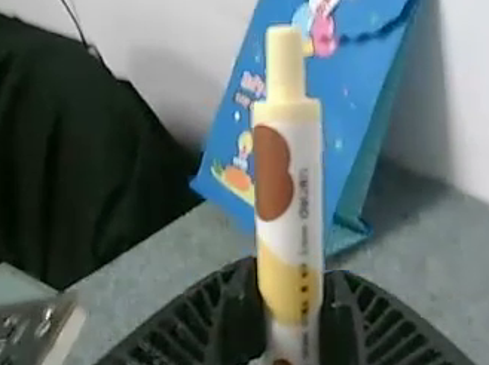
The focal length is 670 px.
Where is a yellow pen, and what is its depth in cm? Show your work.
Position in the image: (284, 257)
Opposite edges: (258, 267), (323, 265)
Size in the image = sqrt((323 - 258)^2 + (267 - 265)^2) = 65 px
Physical size: about 1.2 cm
Depth = focal length * physical size / size in the image = 670 * 1.2 / 65 = 12.4 cm
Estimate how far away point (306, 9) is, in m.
0.61
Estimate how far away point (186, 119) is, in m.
1.03
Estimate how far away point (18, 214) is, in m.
0.89
